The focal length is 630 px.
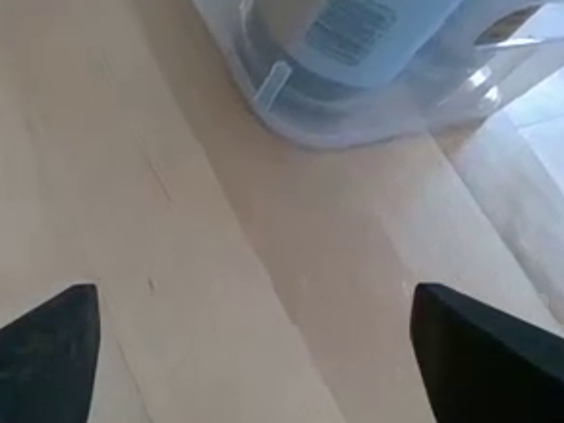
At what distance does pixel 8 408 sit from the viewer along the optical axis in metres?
0.07

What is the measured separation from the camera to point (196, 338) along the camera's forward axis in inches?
6.12

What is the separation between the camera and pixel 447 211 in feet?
0.71

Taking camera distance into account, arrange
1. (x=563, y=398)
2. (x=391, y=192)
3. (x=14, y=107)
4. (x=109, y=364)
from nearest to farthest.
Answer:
(x=563, y=398) → (x=109, y=364) → (x=14, y=107) → (x=391, y=192)

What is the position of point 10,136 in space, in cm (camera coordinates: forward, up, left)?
(16.2, 2.0, 7.3)

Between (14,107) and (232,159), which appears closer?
(14,107)

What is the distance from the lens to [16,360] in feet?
0.24

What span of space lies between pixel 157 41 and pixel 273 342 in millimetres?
105

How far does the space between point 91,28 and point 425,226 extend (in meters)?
0.12

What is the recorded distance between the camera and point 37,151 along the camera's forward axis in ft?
0.54

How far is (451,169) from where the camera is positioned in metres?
0.23

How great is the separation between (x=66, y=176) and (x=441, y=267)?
0.12 m

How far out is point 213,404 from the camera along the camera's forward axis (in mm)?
149

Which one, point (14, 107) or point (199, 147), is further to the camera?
point (199, 147)

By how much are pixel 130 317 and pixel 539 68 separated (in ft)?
0.54

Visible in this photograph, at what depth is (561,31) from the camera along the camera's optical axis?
20.5 cm

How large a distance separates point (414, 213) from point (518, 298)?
1.67 inches

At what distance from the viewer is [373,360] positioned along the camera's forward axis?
0.574 feet

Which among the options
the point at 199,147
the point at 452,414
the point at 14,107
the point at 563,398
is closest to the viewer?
the point at 563,398

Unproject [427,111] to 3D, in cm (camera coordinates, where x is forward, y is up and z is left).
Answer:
(22.6, 3.5, -5.0)

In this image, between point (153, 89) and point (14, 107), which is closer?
point (14, 107)

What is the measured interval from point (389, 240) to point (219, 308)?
0.209ft

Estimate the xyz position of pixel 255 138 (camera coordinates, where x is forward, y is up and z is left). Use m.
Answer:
(0.199, 0.023, 0.009)
